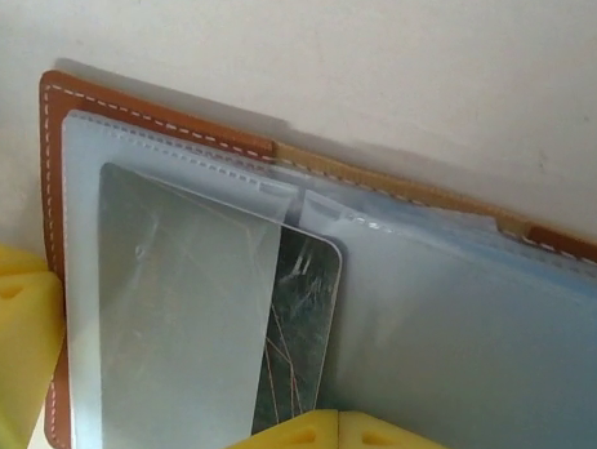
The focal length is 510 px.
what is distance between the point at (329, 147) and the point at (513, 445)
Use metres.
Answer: About 0.057 metres apart.
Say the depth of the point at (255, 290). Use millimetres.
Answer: 90 millimetres from the camera.
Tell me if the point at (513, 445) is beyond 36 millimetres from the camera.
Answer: Yes.
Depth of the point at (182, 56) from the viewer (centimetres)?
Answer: Looks like 9.7 centimetres.
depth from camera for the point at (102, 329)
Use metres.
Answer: It's roughly 0.115 metres from the lens.
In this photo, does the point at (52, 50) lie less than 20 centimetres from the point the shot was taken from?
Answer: Yes.
